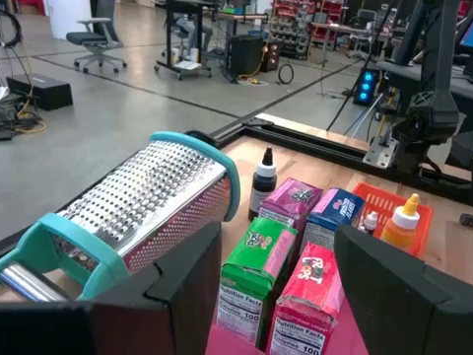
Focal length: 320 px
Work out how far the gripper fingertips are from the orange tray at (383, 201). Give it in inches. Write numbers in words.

Seventeen inches.

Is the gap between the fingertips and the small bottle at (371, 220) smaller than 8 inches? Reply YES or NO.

NO.

